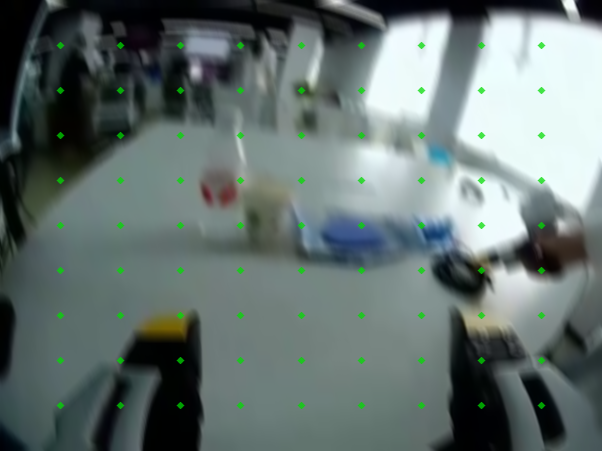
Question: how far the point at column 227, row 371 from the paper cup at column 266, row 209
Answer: 20.0 cm

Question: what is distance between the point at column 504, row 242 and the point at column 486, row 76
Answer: 267.8 cm

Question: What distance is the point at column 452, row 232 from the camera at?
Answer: 53.6 cm

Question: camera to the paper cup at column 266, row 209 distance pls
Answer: 32.4 cm

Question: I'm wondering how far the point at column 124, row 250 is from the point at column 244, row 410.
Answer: 24.9 cm

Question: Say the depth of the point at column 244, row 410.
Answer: 16.3 cm

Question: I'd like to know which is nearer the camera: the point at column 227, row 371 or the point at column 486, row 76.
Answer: The point at column 227, row 371

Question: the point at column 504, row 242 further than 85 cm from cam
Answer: No

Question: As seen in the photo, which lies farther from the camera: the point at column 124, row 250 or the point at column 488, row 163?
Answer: The point at column 488, row 163

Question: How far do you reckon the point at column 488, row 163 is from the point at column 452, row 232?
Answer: 229.1 cm

